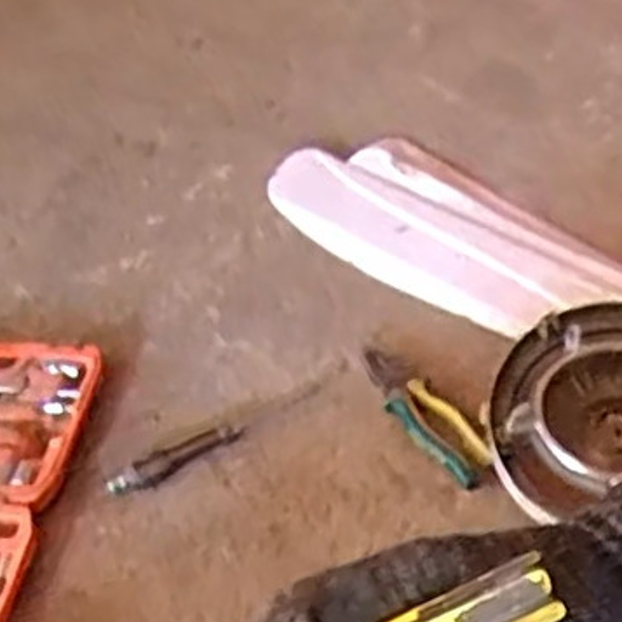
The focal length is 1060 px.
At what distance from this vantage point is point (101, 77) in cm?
138.7

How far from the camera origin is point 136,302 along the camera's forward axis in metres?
1.087

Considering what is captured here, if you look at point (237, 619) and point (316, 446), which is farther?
point (316, 446)

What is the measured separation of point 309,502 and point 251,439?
0.084 m

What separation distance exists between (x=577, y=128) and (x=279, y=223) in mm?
395

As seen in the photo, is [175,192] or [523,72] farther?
[523,72]

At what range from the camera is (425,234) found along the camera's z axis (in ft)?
3.685

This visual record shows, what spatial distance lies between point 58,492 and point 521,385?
40.6 centimetres

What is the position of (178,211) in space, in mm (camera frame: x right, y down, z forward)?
(-142, -107, 1193)

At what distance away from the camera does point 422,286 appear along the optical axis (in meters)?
1.082

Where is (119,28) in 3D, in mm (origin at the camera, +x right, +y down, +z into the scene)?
(-255, -379, 1499)

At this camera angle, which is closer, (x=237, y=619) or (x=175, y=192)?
(x=237, y=619)

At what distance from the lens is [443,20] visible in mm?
1456

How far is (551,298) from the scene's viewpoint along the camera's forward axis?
105.3 centimetres

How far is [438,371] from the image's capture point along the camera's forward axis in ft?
3.237

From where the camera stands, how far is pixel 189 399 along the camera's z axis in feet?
3.269

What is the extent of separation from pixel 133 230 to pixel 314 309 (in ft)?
0.743

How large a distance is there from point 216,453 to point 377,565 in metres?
0.630

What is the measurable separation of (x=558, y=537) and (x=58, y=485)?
656mm

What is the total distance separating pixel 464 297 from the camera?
106.5 centimetres

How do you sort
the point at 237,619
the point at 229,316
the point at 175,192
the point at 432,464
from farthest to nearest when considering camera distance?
the point at 175,192 > the point at 229,316 > the point at 432,464 > the point at 237,619

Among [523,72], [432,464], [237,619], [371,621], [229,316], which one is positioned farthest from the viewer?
[523,72]

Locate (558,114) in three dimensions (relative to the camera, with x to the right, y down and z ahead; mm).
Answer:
(306, -243, 1306)
